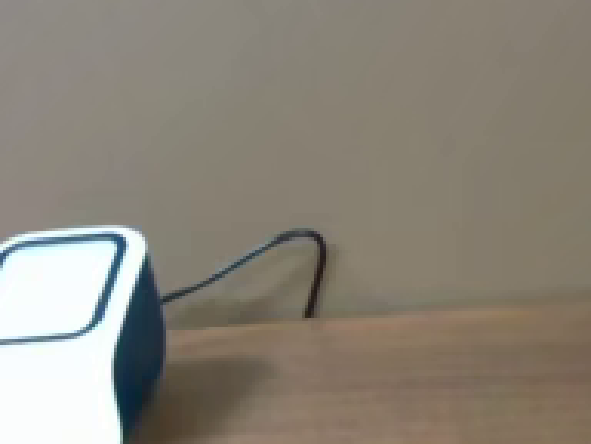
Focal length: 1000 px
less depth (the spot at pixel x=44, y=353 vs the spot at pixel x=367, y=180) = spot at pixel x=44, y=353
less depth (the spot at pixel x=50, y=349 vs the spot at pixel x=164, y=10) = spot at pixel x=50, y=349
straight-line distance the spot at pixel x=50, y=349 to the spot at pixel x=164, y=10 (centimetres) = 20.8
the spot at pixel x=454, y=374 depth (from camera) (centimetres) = 54.4
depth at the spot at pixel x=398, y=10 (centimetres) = 58.0
